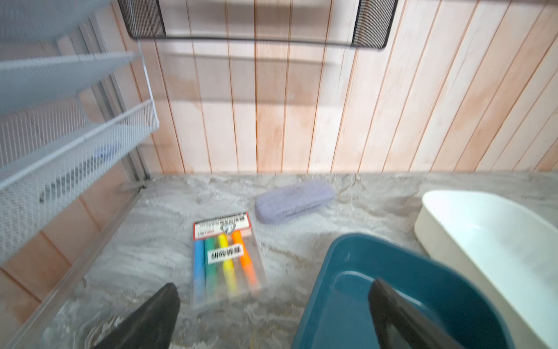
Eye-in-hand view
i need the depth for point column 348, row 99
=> Somewhere near 447 mm.
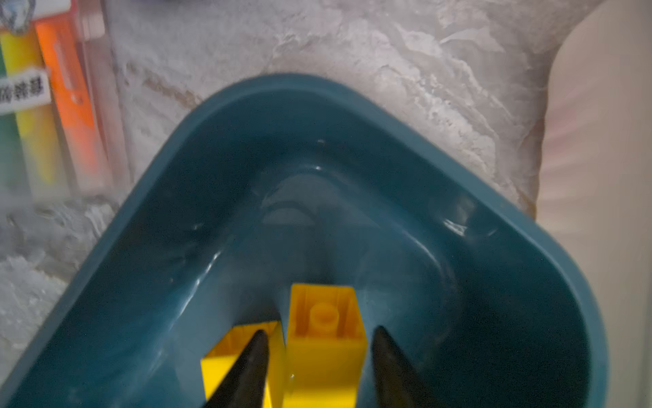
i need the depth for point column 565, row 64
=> Somewhere near 118 mm.
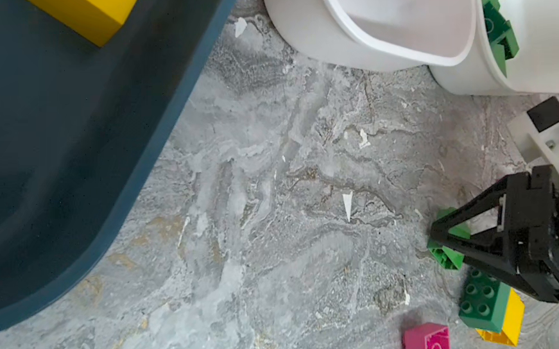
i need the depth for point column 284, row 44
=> Somewhere near 283 mm.
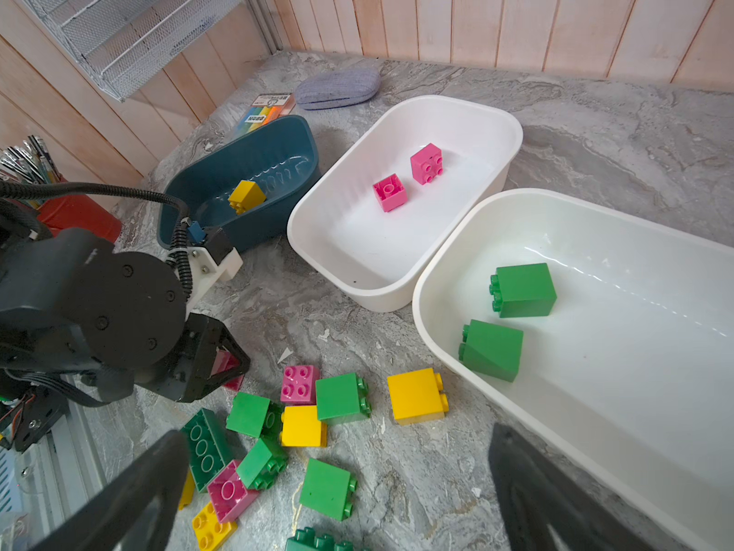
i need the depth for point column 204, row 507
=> Somewhere near 266 mm.
